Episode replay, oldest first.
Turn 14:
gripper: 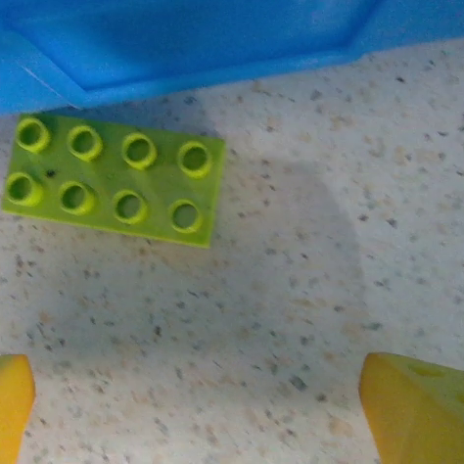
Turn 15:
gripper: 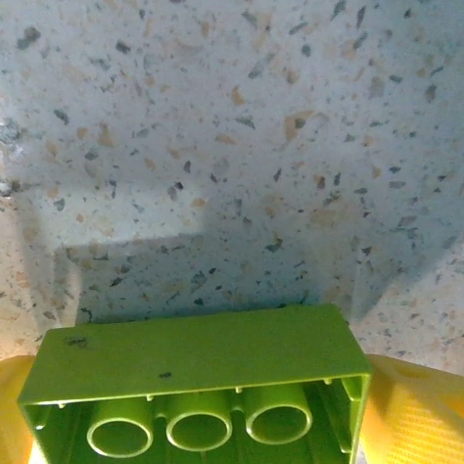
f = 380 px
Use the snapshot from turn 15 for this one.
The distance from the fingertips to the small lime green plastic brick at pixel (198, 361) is 22 mm.
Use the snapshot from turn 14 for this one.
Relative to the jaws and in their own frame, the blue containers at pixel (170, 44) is 6 mm left, 72 mm up and 22 mm forward.
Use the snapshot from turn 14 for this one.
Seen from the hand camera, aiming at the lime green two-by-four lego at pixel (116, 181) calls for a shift up.
